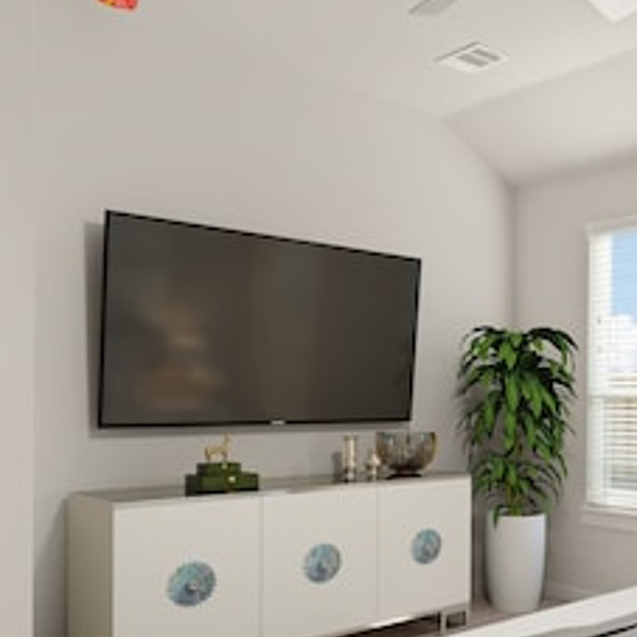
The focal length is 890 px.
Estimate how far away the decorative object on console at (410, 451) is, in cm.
457.0
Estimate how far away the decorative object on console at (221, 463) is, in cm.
377.3
